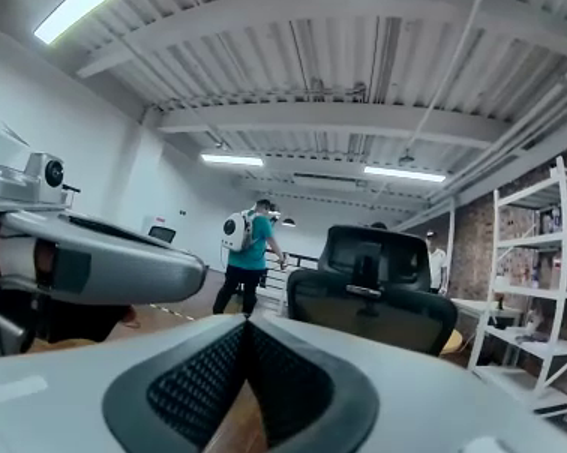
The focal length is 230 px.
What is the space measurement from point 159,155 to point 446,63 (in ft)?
14.006

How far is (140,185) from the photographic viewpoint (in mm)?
3265

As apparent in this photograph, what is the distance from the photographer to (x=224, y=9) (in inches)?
51.19

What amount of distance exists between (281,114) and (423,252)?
2729mm

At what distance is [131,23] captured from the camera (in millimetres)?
1485

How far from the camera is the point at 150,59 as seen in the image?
6.805 feet

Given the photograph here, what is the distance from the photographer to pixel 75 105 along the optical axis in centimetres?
205.4

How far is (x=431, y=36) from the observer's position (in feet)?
4.761

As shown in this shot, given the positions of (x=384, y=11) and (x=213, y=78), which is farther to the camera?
(x=213, y=78)

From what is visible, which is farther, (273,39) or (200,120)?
(200,120)

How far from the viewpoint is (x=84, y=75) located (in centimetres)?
186.4

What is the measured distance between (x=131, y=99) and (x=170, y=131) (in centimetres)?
85.5

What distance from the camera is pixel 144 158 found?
3.218 meters

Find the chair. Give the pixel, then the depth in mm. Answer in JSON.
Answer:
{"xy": [368, 299], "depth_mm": 582}

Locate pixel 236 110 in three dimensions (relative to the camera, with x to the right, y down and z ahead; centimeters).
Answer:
(-65.8, -168.3, 296.2)

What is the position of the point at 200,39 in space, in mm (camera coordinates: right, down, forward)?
(-840, -1989, 1832)

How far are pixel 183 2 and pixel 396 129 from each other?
2.667 m

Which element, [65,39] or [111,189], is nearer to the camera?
[65,39]
